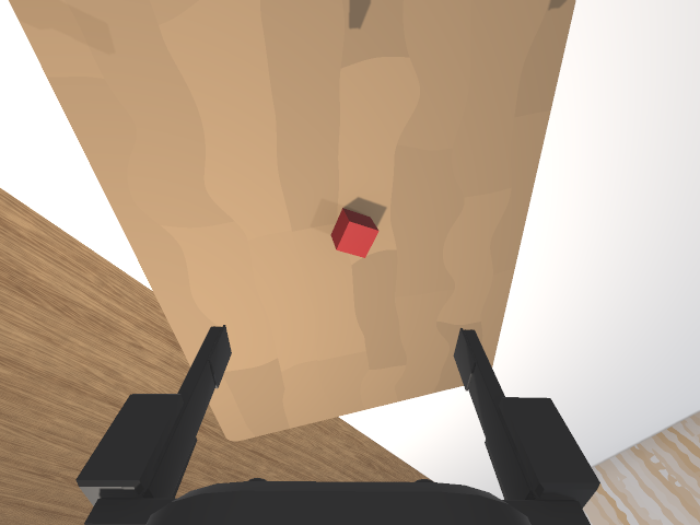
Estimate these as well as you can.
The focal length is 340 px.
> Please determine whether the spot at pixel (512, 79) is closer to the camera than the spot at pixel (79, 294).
yep
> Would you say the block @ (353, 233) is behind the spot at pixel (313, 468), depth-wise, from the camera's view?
nope
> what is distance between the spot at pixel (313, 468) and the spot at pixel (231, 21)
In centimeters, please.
235.9 cm
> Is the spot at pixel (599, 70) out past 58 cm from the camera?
nope
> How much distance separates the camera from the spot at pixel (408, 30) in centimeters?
27.4 cm
